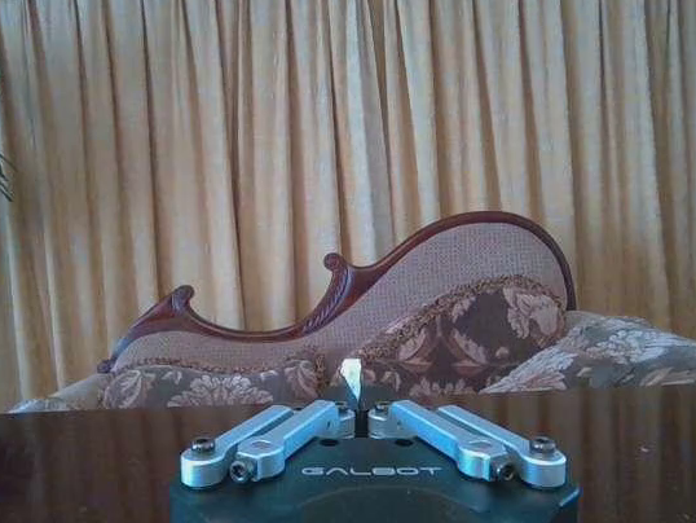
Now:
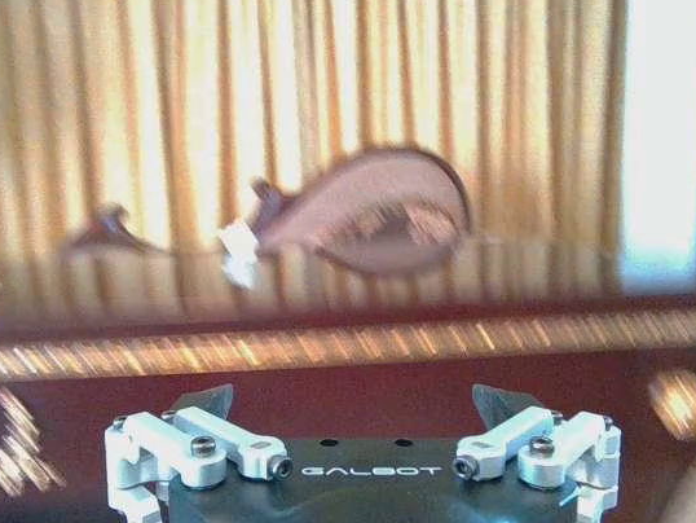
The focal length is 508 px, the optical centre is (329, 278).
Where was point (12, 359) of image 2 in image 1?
out of view
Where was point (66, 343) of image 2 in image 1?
out of view
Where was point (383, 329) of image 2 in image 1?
out of view
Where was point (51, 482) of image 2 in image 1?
out of view
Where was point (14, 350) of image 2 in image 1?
out of view
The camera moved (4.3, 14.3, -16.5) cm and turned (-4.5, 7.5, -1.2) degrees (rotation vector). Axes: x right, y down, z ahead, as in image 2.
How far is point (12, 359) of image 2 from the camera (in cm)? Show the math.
Match in image 1: out of view, so can't triangulate
Estimated depth ~ 37.8 cm
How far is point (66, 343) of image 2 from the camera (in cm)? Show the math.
Match in image 1: out of view, so can't triangulate
Estimated depth ~ 37.5 cm
